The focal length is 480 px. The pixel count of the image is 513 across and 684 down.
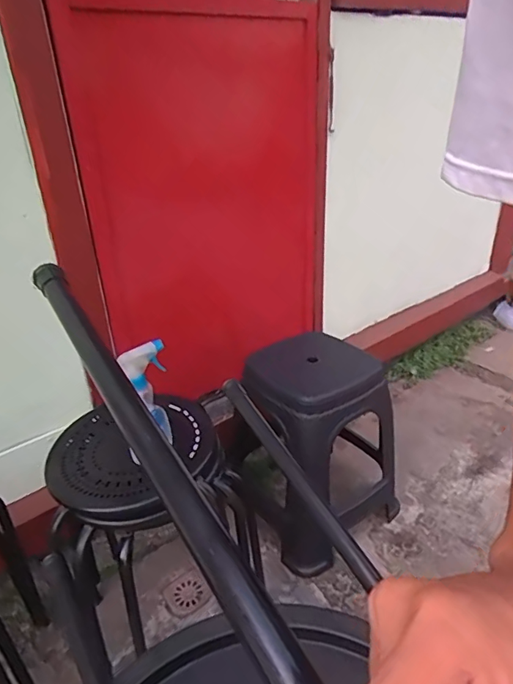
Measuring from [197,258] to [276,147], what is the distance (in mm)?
480

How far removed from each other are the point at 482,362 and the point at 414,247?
0.584 metres

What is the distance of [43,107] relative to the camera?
3.326ft

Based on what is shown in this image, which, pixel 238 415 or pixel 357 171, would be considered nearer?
pixel 238 415

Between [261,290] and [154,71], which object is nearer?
[154,71]

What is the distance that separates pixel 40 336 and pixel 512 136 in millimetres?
1075

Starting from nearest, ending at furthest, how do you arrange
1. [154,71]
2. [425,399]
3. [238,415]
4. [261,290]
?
[154,71]
[238,415]
[261,290]
[425,399]

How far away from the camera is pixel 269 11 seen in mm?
1459

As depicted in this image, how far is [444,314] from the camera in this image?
2.221 m

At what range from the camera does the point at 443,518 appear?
4.280ft

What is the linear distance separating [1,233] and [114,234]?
0.919 ft

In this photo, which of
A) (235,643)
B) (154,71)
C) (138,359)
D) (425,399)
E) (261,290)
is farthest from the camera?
(425,399)

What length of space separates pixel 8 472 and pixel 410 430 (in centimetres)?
121.6

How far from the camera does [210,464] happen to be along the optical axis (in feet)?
2.690

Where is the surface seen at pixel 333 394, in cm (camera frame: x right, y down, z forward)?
(17.0, 11.6, 106.6)

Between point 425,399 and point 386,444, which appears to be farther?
point 425,399

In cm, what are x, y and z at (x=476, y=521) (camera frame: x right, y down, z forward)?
(58.6, 47.9, 128.5)

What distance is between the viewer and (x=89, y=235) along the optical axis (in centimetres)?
114.4

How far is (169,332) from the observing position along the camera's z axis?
142.9cm

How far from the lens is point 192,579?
1167mm

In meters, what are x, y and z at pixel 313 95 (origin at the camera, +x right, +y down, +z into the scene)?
(0.165, -0.716, 1.398)

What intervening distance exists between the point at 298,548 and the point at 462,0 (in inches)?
72.19

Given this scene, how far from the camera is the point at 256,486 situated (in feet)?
4.774
